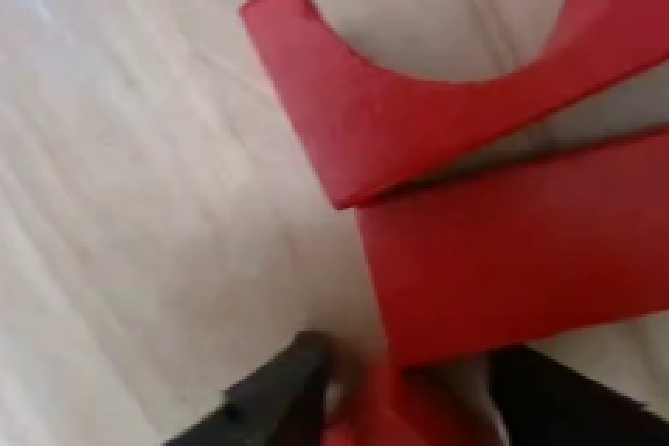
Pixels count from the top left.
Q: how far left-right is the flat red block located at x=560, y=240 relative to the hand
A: 14 millimeters to the right.
